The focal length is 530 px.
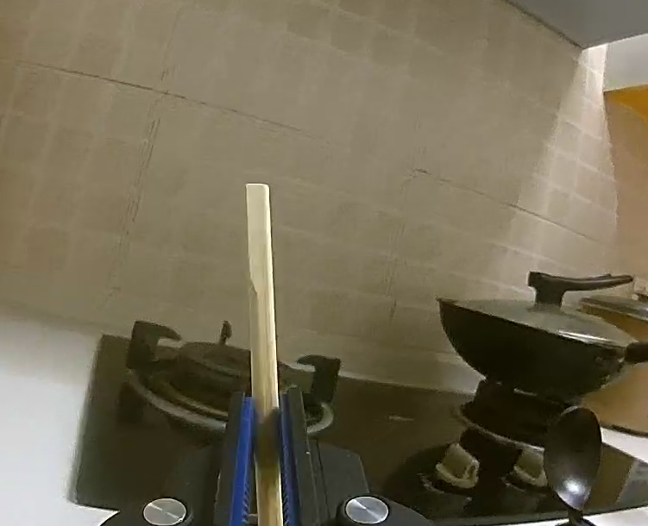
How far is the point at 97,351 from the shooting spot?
0.571 metres

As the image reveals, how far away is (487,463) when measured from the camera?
507 millimetres

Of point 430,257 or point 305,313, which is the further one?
point 430,257

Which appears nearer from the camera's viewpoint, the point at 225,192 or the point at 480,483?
the point at 480,483

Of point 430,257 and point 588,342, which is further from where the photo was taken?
point 430,257

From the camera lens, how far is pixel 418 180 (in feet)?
2.892

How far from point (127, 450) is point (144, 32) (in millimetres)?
609

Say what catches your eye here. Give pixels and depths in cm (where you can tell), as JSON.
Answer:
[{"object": "pale wooden chopstick", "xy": [261, 302], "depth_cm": 13.6}, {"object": "spoon", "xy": [574, 457]}]

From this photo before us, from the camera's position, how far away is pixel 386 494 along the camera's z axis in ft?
1.251

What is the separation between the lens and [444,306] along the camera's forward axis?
2.239 feet

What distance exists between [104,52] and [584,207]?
37.65 inches

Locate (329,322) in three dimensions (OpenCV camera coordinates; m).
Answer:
(0.009, 0.096, 0.849)

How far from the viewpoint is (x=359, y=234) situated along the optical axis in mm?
853

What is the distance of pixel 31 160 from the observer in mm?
663

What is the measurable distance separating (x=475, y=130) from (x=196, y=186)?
50.6cm

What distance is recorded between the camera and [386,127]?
0.852 metres

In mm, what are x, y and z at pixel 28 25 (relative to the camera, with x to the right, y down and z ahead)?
(-424, -356, 635)

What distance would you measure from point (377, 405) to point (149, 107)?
0.519 metres
